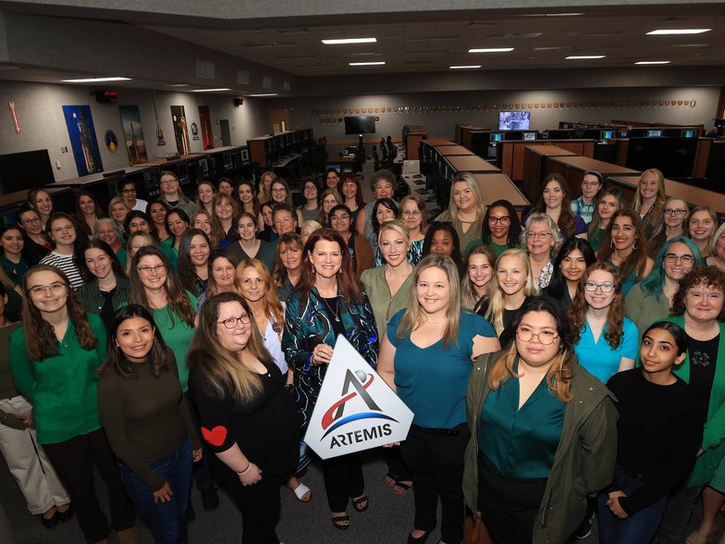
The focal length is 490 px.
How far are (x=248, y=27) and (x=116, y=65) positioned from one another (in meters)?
2.00

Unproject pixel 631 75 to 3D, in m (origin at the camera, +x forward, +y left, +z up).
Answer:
(19.51, -10.57, 7.64)

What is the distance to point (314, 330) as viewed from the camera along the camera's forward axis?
301 centimetres

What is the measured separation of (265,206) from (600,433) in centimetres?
428

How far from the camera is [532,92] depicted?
74.6 feet

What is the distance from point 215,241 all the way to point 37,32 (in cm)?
306

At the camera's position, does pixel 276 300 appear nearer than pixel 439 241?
Yes

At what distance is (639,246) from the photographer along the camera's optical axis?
12.0 ft

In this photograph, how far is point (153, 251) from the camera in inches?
125

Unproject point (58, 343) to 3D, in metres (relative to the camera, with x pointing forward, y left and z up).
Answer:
(2.81, 1.68, -0.41)

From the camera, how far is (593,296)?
8.69 ft

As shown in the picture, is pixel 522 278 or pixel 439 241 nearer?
pixel 522 278

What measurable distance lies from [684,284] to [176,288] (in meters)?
2.99

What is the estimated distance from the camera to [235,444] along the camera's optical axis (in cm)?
236

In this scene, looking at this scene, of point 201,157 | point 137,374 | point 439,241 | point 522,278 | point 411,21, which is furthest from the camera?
point 201,157

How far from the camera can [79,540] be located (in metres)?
3.33

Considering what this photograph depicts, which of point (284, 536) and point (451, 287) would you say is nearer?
point (451, 287)

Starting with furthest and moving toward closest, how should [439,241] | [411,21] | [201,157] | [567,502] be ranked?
[201,157], [411,21], [439,241], [567,502]

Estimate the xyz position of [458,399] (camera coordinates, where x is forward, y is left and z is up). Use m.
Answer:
(2.55, -0.51, -0.68)

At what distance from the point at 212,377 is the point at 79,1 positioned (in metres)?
4.42

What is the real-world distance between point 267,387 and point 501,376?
115 centimetres

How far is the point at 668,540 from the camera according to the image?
273cm

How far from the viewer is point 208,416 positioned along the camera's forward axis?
2260mm
